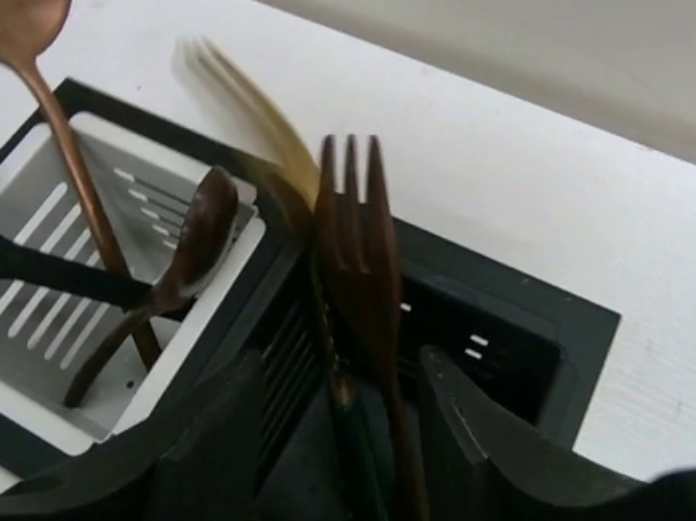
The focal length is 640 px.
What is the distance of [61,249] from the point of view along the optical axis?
0.223m

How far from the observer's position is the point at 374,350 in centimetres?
17.5

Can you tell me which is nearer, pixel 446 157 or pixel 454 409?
pixel 454 409

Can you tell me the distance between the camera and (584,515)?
0.133ft

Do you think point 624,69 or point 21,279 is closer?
point 21,279

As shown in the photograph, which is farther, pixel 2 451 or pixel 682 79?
pixel 682 79

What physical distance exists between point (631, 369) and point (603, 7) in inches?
6.73

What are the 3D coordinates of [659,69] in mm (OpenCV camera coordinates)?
(155, -95, 312)

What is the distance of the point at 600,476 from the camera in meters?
0.071

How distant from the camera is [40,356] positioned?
0.235m

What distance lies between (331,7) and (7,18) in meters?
0.234

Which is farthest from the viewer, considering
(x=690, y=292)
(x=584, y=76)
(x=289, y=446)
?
(x=584, y=76)

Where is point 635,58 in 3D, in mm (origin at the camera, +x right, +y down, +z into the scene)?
(144, -101, 314)

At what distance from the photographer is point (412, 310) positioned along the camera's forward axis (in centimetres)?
18.7

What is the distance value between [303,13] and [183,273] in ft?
0.941

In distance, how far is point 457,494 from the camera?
0.087 meters

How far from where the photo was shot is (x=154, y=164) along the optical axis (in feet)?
0.633

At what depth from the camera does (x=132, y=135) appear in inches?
7.78

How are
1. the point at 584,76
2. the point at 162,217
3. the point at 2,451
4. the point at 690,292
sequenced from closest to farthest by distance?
1. the point at 2,451
2. the point at 162,217
3. the point at 690,292
4. the point at 584,76

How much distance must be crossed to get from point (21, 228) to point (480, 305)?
14.4 centimetres

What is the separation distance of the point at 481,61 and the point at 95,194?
0.795 feet

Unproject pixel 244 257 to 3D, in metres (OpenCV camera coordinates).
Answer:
(-0.028, -0.001, 0.176)

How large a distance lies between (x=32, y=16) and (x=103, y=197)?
0.062m
